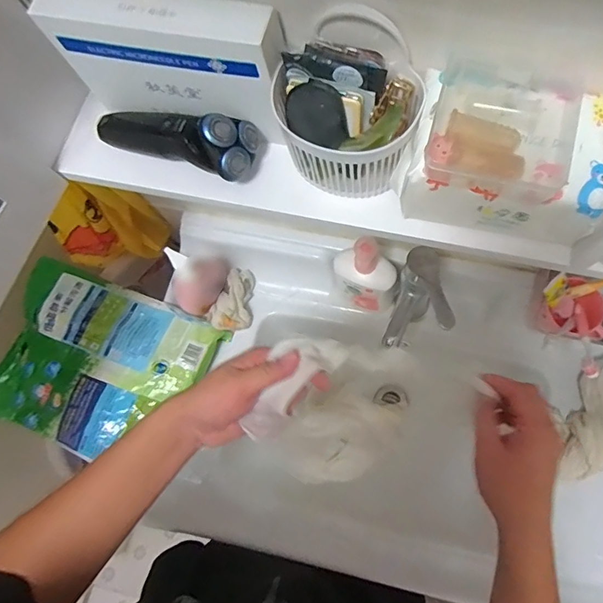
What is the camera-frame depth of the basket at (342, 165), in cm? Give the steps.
Edges: (349, 2), (349, 198)
True size across the line of sight: about 16.5 cm
Size in the image = 198 - 2 = 196 px
Focal length: about 440 px
Depth = focal length * true size / size in the image = 440 * 16.5 / 196 = 37.0 cm
